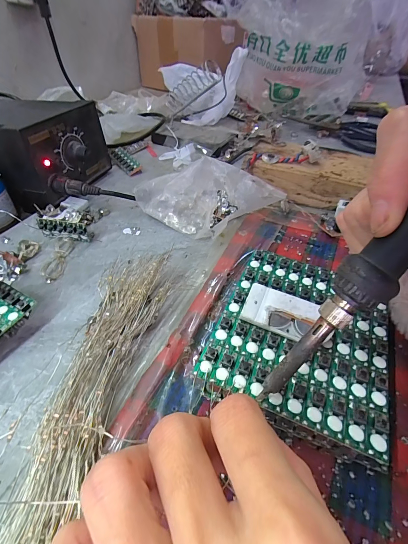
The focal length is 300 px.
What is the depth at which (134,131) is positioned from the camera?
434 mm

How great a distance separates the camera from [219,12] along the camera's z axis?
0.64 metres

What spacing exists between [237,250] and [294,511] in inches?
8.55

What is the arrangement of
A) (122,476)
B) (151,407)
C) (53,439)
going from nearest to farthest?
1. (122,476)
2. (53,439)
3. (151,407)

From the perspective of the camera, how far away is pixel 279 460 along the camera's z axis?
0.269ft

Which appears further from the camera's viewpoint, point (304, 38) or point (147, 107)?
point (147, 107)

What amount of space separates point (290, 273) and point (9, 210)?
0.28 meters

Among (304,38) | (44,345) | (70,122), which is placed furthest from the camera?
(304,38)

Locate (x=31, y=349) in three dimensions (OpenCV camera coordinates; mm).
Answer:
(-114, 51, 197)

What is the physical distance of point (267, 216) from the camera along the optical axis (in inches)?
12.40

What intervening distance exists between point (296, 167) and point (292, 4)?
33.3 cm

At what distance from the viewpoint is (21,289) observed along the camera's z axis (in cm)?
23.5

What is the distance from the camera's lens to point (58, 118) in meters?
0.29

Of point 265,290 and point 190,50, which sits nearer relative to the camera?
point 265,290

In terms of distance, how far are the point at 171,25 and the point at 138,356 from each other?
2.301ft

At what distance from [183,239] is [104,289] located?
0.10 meters

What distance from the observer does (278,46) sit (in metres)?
0.46

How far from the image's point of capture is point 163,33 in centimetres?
63.0

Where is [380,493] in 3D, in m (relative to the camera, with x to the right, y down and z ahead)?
(0.085, 0.107, 0.146)

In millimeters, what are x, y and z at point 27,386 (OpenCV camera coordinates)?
(-106, 69, 180)

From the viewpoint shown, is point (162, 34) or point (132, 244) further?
point (162, 34)

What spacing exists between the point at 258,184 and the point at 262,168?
0.212 feet

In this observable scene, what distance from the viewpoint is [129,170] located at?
37.9 cm
